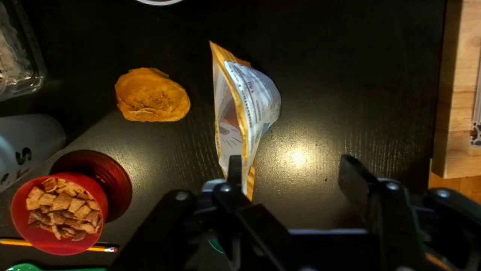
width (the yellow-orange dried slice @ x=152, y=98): 10cm
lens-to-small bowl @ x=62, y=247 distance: 40cm
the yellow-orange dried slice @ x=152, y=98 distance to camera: 38cm
